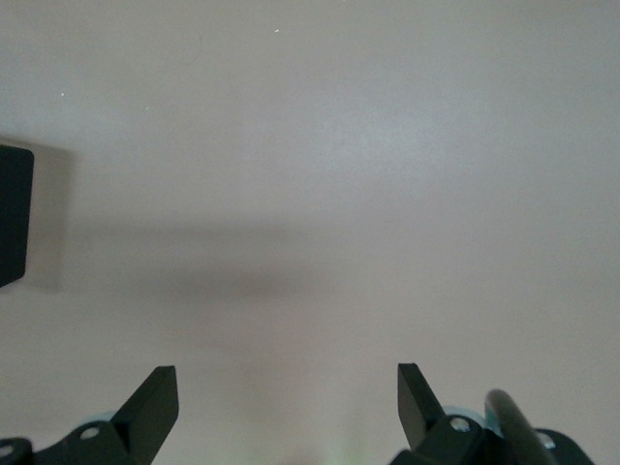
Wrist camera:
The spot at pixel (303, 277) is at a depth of 25.3 inches.
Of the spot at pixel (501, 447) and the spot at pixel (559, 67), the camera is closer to the spot at pixel (501, 447).
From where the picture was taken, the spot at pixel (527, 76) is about 23.0 inches away.
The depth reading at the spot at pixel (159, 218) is 25.0 inches.
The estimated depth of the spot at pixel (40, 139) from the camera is 24.3 inches.
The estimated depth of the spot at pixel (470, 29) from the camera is 22.7 inches.
